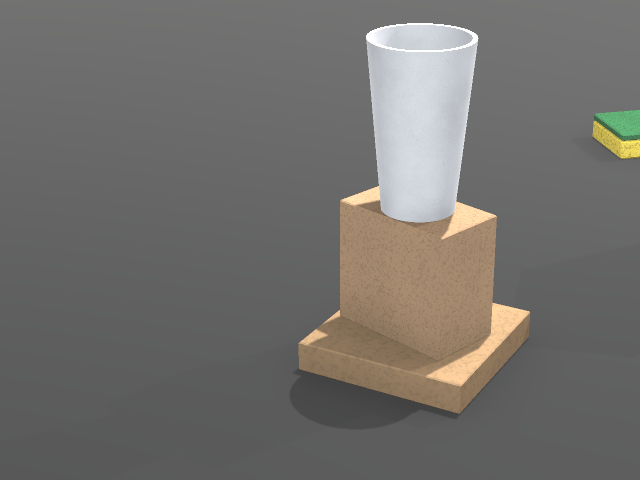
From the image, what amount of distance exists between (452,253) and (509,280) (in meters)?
0.186

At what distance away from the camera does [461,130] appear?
77.1 cm

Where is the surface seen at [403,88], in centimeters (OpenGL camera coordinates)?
(4.8, 8.8, -74.6)

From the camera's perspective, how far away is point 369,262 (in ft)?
2.682

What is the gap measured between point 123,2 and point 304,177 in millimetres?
726

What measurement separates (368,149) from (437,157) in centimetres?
45.1

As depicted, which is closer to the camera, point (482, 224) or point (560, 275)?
point (482, 224)

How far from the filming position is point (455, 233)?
772 millimetres

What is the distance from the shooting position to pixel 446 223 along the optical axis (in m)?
0.784

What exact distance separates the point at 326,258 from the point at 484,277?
20.8 cm

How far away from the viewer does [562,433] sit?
0.758 metres

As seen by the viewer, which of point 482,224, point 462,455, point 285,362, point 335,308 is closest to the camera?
point 462,455

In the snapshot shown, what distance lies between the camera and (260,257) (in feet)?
3.252

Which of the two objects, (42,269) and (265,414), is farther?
(42,269)

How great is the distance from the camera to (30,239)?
3.368 ft

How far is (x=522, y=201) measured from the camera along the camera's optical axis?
109.2cm

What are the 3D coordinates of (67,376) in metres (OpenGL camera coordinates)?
(-0.162, -0.087, -0.825)
